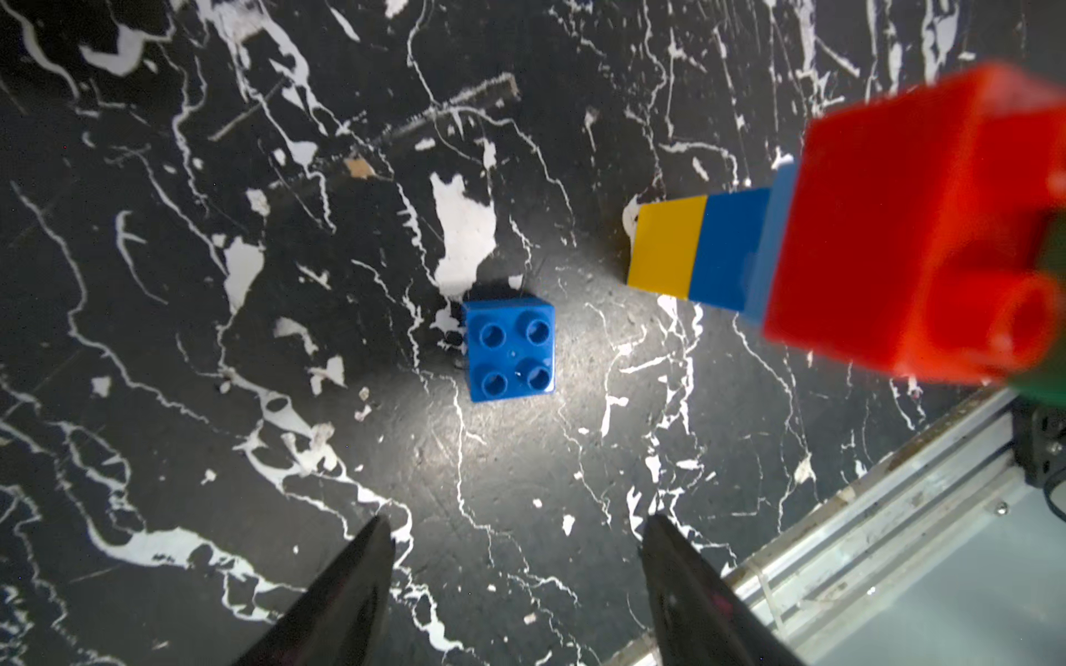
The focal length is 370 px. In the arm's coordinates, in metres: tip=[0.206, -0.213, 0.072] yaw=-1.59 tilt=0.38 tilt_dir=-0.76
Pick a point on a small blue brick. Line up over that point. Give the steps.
Small blue brick: at (512, 324)
Spot straight below the gripper: (481, 427)
Error right in the image ≈ 0.008 m
Error up in the image ≈ 0.043 m
Image right, in the arm's axes = (cos(yaw), sin(yaw)) = (cos(-1.59), sin(-1.59)) = (-0.019, -1.000)
Image up, in the arm's axes = (-sin(yaw), cos(yaw)) = (1.000, -0.019)
Move = error right × image right + error up × image up = 0.008 × (-0.019, -1.000) + 0.043 × (1.000, -0.019) = (0.043, -0.009) m
Goal = tip + move = (0.206, -0.213) + (0.043, -0.009) = (0.249, -0.222) m
Length of the move = √(0.043² + (-0.009)²) = 0.044 m
Lined up before moving (within 0.02 m)? 0.044 ≥ 0.02, so no
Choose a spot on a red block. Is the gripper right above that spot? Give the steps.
Red block: at (912, 289)
Spot straight below the gripper: (481, 427)
Error right in the image ≈ 0.033 m
Error up in the image ≈ 0.063 m
Image right, in the arm's axes = (cos(yaw), sin(yaw)) = (cos(-1.59), sin(-1.59)) = (-0.019, -1.000)
Image up, in the arm's axes = (-sin(yaw), cos(yaw)) = (1.000, -0.019)
Move = error right × image right + error up × image up = 0.033 × (-0.019, -1.000) + 0.063 × (1.000, -0.019) = (0.062, -0.034) m
Goal = tip + move = (0.206, -0.213) + (0.062, -0.034) = (0.268, -0.247) m
Length of the move = √(0.062² + (-0.034)²) = 0.071 m
Lined up (within 0.02 m)? 0.071 ≥ 0.02, so no
